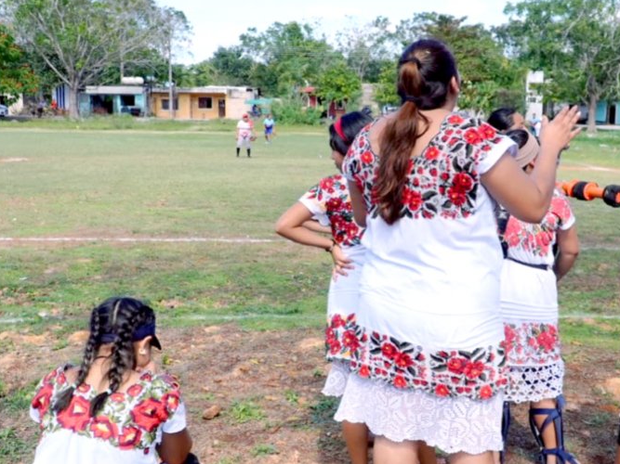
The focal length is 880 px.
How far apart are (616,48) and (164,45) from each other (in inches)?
1737

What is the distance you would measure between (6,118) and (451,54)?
219 ft

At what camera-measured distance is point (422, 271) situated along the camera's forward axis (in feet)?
9.94

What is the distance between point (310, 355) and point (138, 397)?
3579 millimetres

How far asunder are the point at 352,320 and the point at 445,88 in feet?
3.32

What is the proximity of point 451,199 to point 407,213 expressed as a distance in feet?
0.55

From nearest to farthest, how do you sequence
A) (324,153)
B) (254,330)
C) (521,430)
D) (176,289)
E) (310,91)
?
(521,430)
(254,330)
(176,289)
(324,153)
(310,91)

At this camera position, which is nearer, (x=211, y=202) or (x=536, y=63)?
(x=211, y=202)

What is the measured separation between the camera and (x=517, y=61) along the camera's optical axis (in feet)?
198

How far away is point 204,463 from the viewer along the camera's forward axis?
15.3 ft

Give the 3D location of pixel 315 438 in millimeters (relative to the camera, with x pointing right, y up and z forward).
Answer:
(34, -1177, 4996)

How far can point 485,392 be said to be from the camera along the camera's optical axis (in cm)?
305

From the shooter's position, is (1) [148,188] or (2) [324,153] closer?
(1) [148,188]

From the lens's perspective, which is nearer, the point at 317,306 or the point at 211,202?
the point at 317,306

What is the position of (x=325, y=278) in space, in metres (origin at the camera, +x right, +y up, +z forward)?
(0.17, -0.50, 9.28)

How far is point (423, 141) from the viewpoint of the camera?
299 centimetres

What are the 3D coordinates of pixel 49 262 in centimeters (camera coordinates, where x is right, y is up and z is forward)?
(-286, -34, 1000)

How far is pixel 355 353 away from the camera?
10.8ft

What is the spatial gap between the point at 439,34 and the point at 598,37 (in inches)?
632

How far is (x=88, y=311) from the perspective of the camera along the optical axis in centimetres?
776

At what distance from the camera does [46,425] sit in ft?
9.66

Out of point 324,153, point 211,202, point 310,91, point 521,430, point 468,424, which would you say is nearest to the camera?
point 468,424

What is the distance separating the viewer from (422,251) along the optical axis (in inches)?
119
